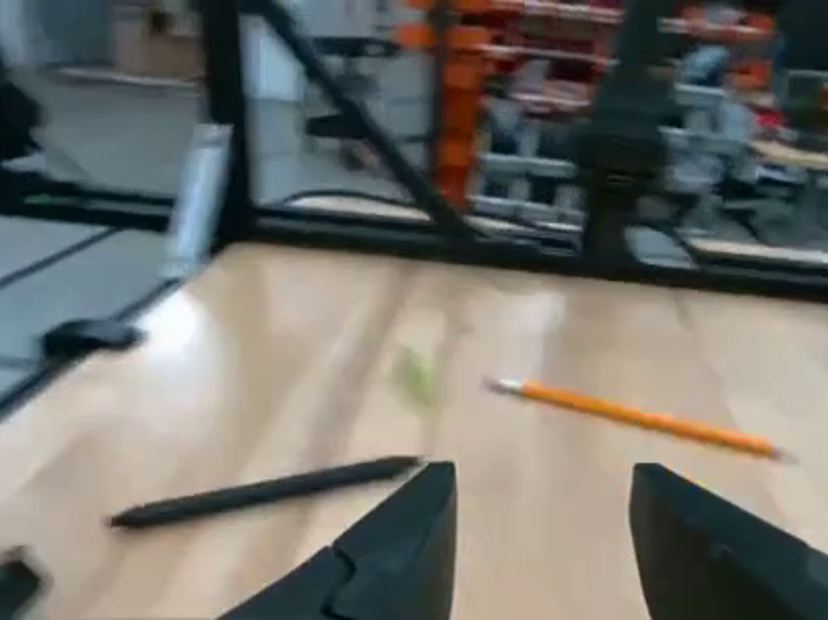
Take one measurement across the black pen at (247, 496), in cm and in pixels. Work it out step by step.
True size ≈ 14.3 cm
Endpoints: (110, 523), (418, 463)
Apparent size = √((418 − 110)² + (523 − 463)²) = 314 px
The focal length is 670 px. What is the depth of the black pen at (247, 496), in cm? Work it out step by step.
Depth = focal length × true size ÷ apparent size = 670 × 14.3 ÷ 314 = 30.5 cm
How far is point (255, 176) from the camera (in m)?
0.63
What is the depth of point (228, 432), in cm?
36.5
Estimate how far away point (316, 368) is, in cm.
43.7
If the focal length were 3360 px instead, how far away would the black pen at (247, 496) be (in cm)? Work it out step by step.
Depth = focal length × true size ÷ apparent size = 3360 × 14.3 ÷ 314 = 153.0 cm
